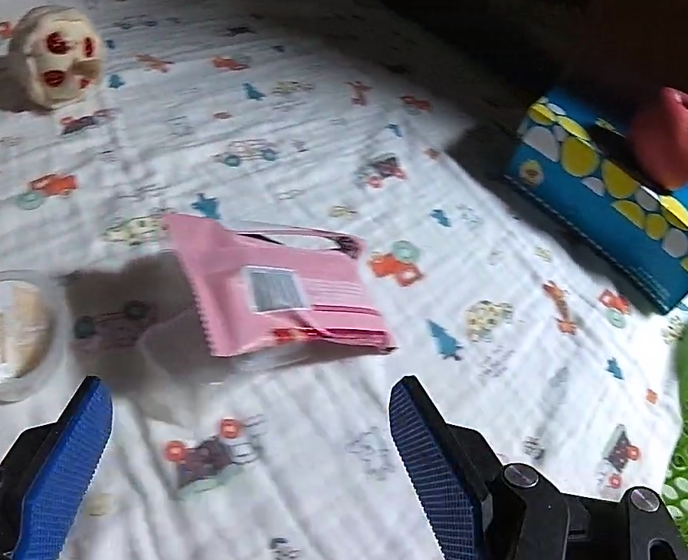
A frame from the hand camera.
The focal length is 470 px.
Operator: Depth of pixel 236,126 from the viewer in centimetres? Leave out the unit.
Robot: 36.9
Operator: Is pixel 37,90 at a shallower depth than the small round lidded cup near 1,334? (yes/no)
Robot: No
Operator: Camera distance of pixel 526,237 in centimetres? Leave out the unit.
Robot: 38.4
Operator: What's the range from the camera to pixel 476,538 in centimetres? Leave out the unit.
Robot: 7.2
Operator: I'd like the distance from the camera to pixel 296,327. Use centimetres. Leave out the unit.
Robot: 20.5
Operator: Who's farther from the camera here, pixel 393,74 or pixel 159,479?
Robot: pixel 393,74
